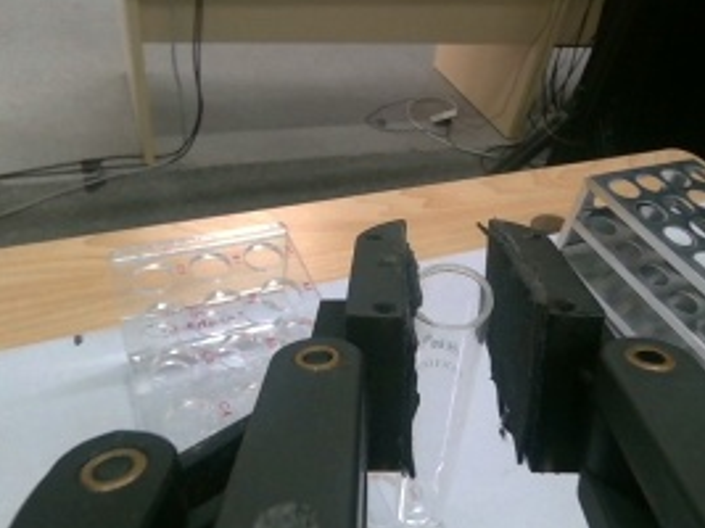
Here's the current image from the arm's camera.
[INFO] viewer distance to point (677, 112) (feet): 4.2
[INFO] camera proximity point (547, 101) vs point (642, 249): point (642, 249)
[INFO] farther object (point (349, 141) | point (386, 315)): point (349, 141)
